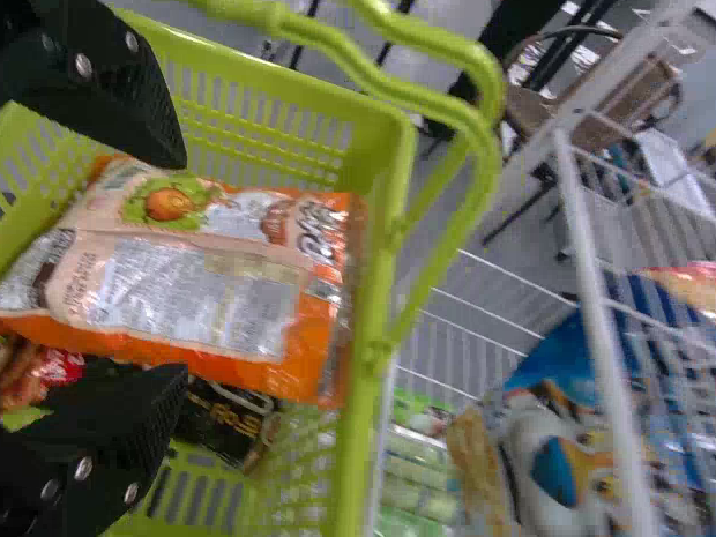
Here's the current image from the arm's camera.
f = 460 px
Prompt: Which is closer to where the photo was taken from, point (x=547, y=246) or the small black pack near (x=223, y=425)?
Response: The small black pack near (x=223, y=425).

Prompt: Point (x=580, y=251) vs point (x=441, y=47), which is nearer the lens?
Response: Point (x=441, y=47).

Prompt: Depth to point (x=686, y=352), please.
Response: About 34.8 centimeters.

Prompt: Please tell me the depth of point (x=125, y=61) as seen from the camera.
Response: About 12.9 centimeters.

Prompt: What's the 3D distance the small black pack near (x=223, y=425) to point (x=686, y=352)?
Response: About 36.1 centimeters.

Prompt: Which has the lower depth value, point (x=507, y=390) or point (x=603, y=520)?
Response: Point (x=603, y=520).

